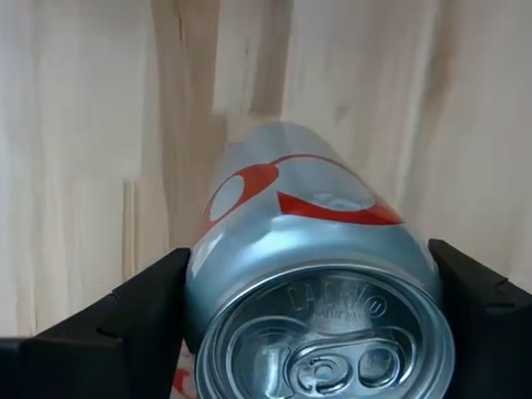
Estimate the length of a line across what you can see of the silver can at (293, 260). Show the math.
True size ~ 5.3 cm
Endpoints: (189, 261), (431, 259)
Size in the image = sqrt((431 - 189)**2 + (261 - 259)**2) = 242 px
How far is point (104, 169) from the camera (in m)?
0.237
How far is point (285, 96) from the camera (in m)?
0.229
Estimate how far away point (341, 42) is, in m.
0.222
